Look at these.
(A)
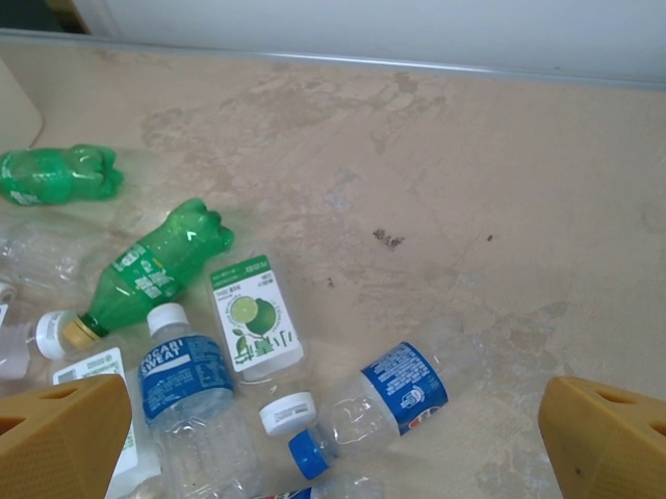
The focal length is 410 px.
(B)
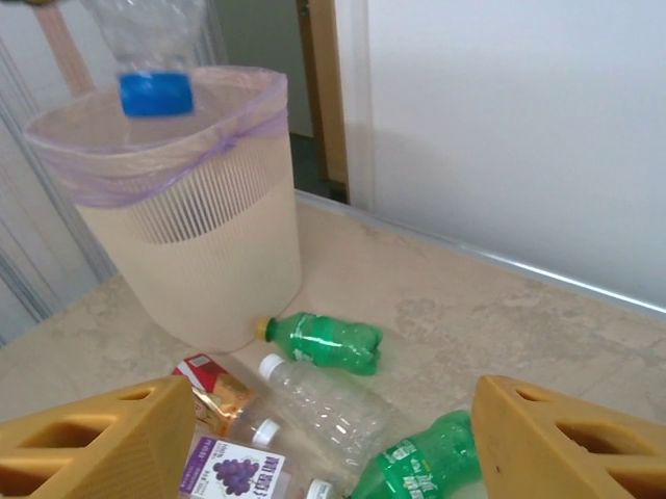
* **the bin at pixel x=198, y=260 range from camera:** 44.1 centimeters
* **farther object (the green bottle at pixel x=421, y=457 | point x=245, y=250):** point x=245, y=250
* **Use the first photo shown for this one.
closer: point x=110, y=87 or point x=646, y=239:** point x=646, y=239
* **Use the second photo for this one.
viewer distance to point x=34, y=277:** 67.1 centimeters
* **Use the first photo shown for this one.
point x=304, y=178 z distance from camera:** 46.0 centimeters
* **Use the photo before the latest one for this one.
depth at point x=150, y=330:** 33.1 centimeters
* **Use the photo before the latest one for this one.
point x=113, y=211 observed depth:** 45.4 centimeters
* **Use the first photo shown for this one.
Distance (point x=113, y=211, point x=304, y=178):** 21.5 centimeters
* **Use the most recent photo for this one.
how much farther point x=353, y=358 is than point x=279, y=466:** 9.6 centimeters
